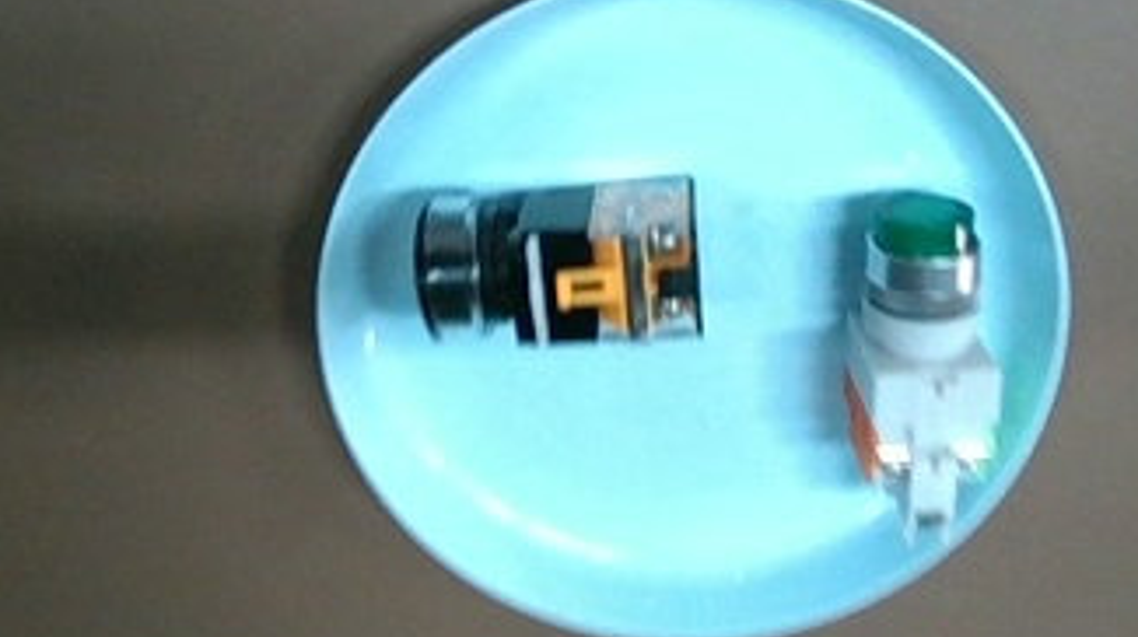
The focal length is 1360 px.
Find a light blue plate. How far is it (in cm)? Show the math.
Position in the image: (639, 491)
Opposite edges: (320, 306), (1066, 306)
Apparent span = 1066 - 320 = 746 px
True span ≈ 18.5 cm
Depth = focal length × true span / apparent span = 1360 × 18.5 / 746 = 33.7 cm
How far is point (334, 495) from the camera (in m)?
0.377
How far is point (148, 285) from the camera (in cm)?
35.6
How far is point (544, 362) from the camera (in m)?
0.356
